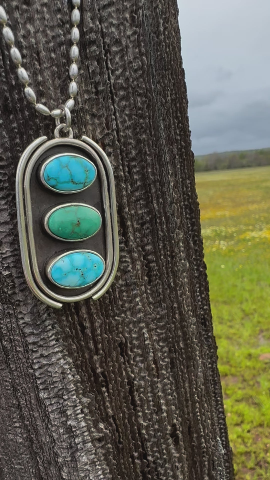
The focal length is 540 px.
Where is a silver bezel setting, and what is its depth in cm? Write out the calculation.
Location: (27, 219)
Edge pixels: (60, 138), (69, 301)
Apparent size = √((69 - 60)² + (301 - 138)²) = 163 px
Physical size ≈ 5.1 cm
Depth = focal length × physical size / apparent size = 540 × 5.1 / 163 = 16.9 cm
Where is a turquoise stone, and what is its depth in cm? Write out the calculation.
Location: (77, 269)
Edge pixels: (48, 274), (104, 264)
Apparent size = √((104 - 48)² + (274 - 264)²) = 57 px
Physical size ≈ 1.8 cm
Depth = focal length × physical size / apparent size = 540 × 1.8 / 57 = 17.1 cm
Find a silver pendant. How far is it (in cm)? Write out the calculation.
Location: (66, 220)
Edge pixels: (62, 139), (72, 300)
Apparent size = √((72 - 62)² + (300 - 139)²) = 161 px
Physical size ≈ 5.1 cm
Depth = focal length × physical size / apparent size = 540 × 5.1 / 161 = 17.1 cm
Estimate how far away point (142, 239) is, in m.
0.186
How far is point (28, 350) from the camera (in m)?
0.174
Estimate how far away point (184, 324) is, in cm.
20.2
